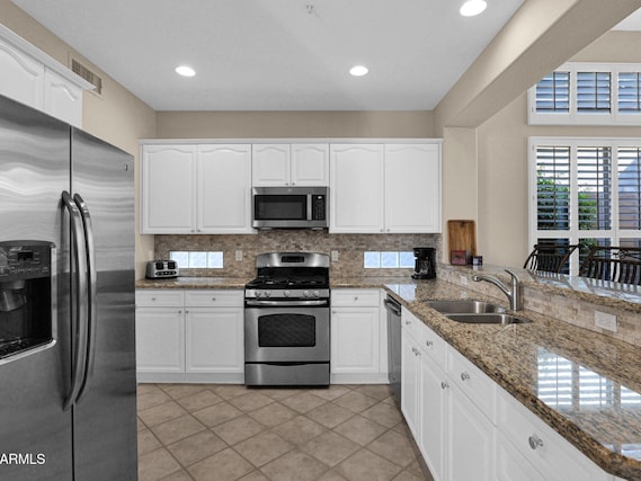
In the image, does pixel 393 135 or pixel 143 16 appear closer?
pixel 143 16

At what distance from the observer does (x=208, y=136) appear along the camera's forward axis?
3.89 meters

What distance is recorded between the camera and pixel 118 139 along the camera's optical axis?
3196mm

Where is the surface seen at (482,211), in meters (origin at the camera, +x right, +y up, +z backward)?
(1.84, 0.33, -4.01)

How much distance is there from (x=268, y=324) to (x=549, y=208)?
337 cm

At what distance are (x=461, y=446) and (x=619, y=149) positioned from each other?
4326mm

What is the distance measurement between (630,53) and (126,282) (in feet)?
18.6

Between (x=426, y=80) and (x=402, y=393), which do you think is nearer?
(x=402, y=393)

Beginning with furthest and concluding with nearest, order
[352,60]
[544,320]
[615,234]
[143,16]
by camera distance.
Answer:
[615,234] > [352,60] > [143,16] > [544,320]

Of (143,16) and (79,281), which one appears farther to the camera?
(143,16)

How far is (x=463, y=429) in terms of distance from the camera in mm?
1385

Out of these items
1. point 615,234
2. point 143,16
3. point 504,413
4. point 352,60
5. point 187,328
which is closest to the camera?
point 504,413

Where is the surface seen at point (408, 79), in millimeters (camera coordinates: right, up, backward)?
(760, 1391, -3068)

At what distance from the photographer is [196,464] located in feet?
6.91

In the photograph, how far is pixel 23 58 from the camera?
1.57 m

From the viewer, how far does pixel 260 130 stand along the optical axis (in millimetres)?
3861

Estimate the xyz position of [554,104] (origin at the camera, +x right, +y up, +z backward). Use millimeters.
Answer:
(2706, 1574, -4083)

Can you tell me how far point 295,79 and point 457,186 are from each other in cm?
183

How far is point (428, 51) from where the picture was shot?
2.58 m

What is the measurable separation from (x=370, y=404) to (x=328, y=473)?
2.98ft

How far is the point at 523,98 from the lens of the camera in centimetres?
405

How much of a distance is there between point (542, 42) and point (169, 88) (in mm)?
2946

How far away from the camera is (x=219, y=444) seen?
2310 mm
